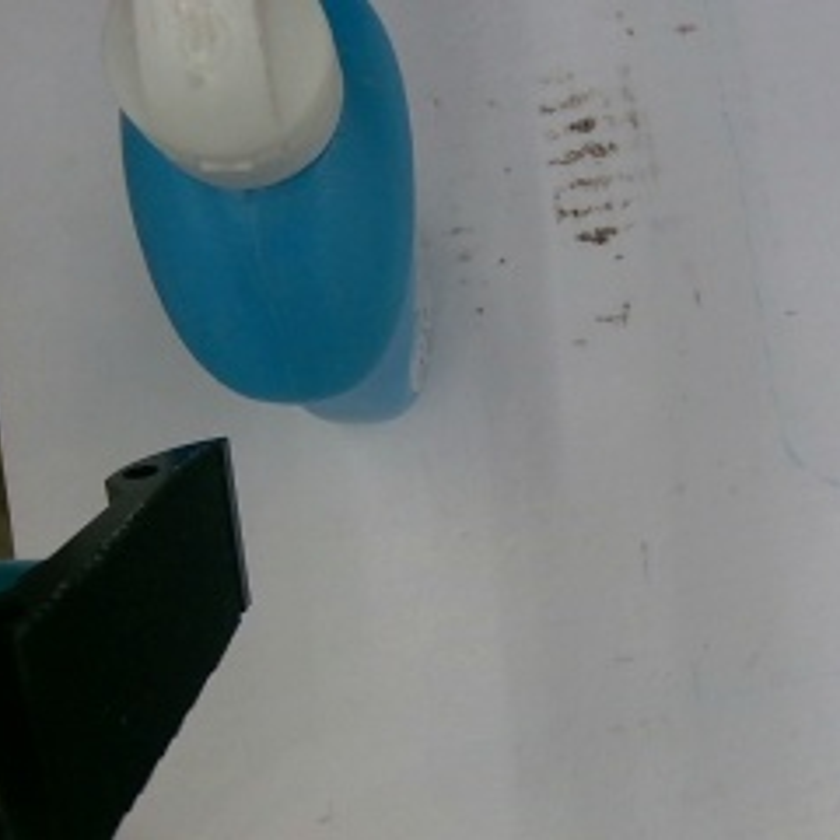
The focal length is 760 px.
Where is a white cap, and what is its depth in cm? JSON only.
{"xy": [222, 64], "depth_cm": 9.6}
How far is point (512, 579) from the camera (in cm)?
29.7
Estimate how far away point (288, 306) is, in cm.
13.6
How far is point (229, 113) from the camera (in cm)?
10.0
